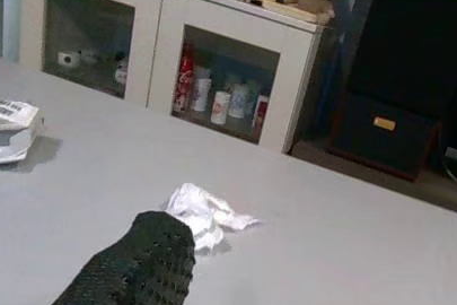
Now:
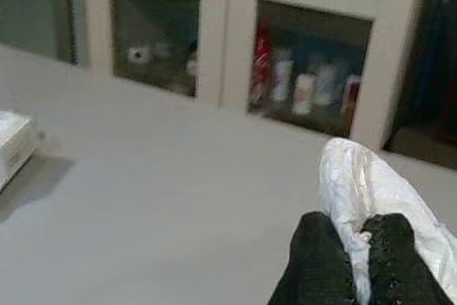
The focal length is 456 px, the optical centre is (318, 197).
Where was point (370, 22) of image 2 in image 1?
[278, 54]
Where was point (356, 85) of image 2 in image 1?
[264, 104]
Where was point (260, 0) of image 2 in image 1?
[186, 26]
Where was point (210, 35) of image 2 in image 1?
[140, 50]
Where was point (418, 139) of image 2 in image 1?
[312, 151]
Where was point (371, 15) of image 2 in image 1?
[279, 49]
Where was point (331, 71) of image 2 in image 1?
[244, 91]
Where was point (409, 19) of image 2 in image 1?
[308, 56]
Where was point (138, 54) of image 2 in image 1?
[67, 59]
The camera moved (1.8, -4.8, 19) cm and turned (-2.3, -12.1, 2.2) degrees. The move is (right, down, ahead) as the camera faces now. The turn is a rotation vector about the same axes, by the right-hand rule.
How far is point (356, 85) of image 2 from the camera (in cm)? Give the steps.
Same point in image 1: (264, 104)
Lens distortion: small
Corrected for the turn = (264, 104) rotated by (2.3, 12.1, -2.2) degrees = (357, 85)
Shift in x = 357 - 356 = 1 px, too small to triangulate
Depth by eye ≈ 91.4 cm
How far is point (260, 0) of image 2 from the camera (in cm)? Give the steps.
Same point in image 1: (186, 26)
Lens distortion: small
Corrected for the turn = (186, 26) rotated by (2.3, 12.1, -2.2) degrees = (278, 15)
Shift in x = 278 - 260 = 18 px
Pixels from centre = 278 - 318 = -40 px
Depth = (focal length * move right - pixels from centre * move ahead) / shift = (456 * 1.8 - (-40) * 19) / 18 = (820.8 - (-760)) / 18 = 1580.8 / 18 = 87.8 cm
